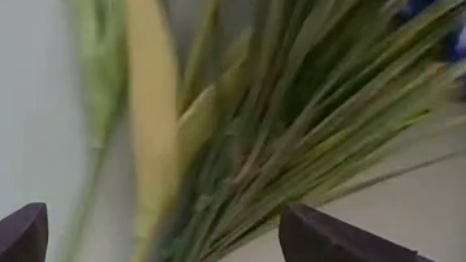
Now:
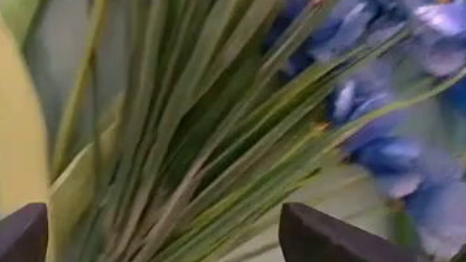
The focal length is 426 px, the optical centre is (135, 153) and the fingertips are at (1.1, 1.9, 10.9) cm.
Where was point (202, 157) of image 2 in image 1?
[319, 93]
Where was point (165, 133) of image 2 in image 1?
[290, 69]
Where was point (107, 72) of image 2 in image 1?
[229, 17]
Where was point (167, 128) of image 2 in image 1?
[291, 64]
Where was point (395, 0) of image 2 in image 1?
out of view
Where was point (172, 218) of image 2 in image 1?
[287, 150]
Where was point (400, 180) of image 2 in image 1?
out of view
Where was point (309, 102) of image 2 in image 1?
[428, 39]
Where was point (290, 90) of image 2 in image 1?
[409, 29]
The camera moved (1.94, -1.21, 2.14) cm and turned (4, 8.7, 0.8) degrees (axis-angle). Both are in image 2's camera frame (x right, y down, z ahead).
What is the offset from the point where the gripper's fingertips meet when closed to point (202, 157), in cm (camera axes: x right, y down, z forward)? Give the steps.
Same point in image 1: (319, 93)
Lens distortion: small
Without the rotation = (319, 93) rotated by (-4, -8.7, -0.8) degrees = (245, 123)
Parallax in x = 245 - 202 = 43 px
Pixels from centre = 245 - 135 = 110 px
Depth = (focal length * move right - pixels from centre * move ahead) / parallax = (426 * 1.94 - 110 * 2.14) / 43 = (826.44 - 235.4) / 43 = 591.04 / 43 = 13.7 cm
Right of the camera = (x - centre x) * depth / focal length = (202 - 135) * 13.7 / 426 = 2.2 cm
Down from the camera = (y - centre y) * depth / focal length = (157 - 153) * 13.7 / 426 = 0.1 cm
From the fingertips = (right, down, depth) - fingertips = (2.2, 0.1, 13.7) - (1.1, 1.9, 10.9) = (1.1, -1.8, 2.8) cm
Would the fingertips close on that exact spot? no
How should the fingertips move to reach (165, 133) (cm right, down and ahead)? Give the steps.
Same point in image 1: (290, 69)
Lens distortion: small
Without the rotation = (290, 69) rotated by (-4, -8.7, -0.8) degrees = (218, 101)
Parallax in x = 218 - 165 = 53 px
Pixels from centre = 218 - 135 = 83 px
Depth = (focal length * move right - pixels from centre * move ahead) / parallax = (426 * 1.94 - 83 * 2.14) / 53 = (826.44 - 177.62) / 53 = 648.82 / 53 = 12.2 cm
Right of the camera = (x - centre x) * depth / focal length = (165 - 135) * 12.2 / 426 = 0.9 cm
Down from the camera = (y - centre y) * depth / focal length = (133 - 153) * 12.2 / 426 = -0.6 cm
From the fingertips = (right, down, depth) - fingertips = (0.9, -0.6, 12.2) - (1.1, 1.9, 10.9) = (-0.2, -2.5, 1.3) cm
Would the fingertips close on that exact spot? no
